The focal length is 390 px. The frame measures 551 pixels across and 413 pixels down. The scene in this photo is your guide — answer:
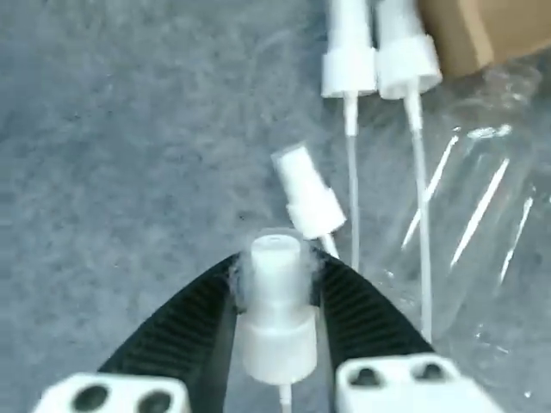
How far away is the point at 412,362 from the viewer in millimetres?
80

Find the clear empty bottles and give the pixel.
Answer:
(482,216)

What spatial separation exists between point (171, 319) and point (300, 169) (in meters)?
0.092

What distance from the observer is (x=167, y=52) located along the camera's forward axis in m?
0.177

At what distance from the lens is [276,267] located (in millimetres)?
120

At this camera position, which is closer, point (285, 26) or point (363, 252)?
point (285, 26)

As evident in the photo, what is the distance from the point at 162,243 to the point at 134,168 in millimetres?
40

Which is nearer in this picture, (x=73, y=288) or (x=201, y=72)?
(x=201, y=72)

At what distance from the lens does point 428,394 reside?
72mm

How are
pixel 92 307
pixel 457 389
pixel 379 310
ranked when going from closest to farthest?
pixel 457 389 → pixel 379 310 → pixel 92 307

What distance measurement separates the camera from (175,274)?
0.203 meters

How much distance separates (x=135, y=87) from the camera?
182 millimetres

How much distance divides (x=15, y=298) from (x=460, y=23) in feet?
0.822

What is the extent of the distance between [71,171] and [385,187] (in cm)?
15.4

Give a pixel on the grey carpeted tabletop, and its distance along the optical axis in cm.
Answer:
(130, 129), 18.7 cm

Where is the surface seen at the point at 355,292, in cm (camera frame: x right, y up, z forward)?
(2.3, -2.4, 10.9)

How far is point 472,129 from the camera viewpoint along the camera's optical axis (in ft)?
0.571

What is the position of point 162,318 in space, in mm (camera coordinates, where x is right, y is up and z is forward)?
(-29, -29, 99)

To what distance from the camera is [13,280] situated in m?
0.213
